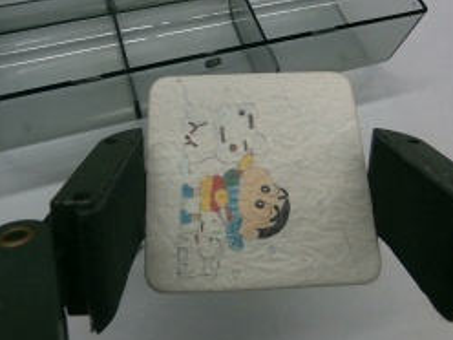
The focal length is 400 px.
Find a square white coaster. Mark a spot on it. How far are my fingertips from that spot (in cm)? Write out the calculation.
Where the fingertips would meet: at (258, 156), depth ≈ 11.4 cm
Square white coaster: at (260, 207), depth ≈ 9.1 cm
Ahead = object depth − fingertip depth = 9.1 − 11.4 = -2.3 cm
Right of the fingertips ≈ -0.1 cm
Down from the fingertips ≈ 1.0 cm
Distance = √(ahead² + right² + down²) = √((-2.3)² + (-0.1)² + 1.0²) = 2.5 cm
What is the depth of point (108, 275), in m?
0.070
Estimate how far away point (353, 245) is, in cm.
8.9
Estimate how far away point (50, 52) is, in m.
0.184
